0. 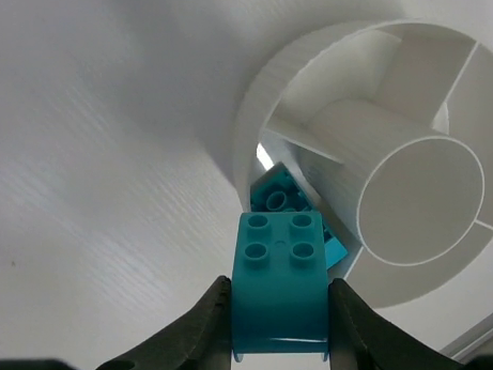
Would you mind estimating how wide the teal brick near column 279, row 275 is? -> 3.0 cm
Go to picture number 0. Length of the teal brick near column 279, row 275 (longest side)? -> 5.0 cm
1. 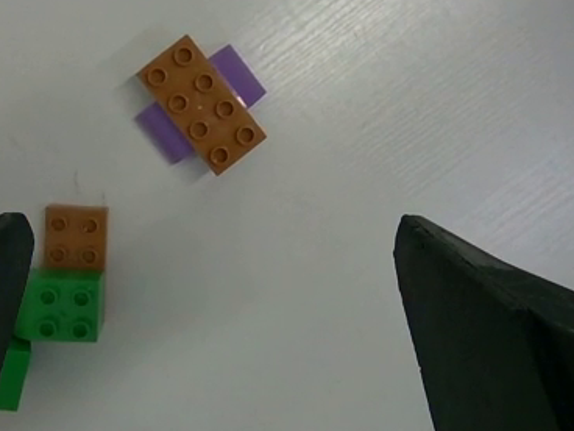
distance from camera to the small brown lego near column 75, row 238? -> 31.5 cm
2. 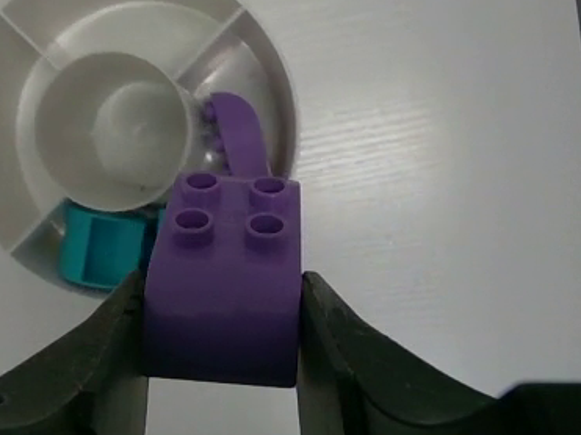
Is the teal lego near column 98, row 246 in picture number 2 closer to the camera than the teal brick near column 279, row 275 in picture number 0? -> no
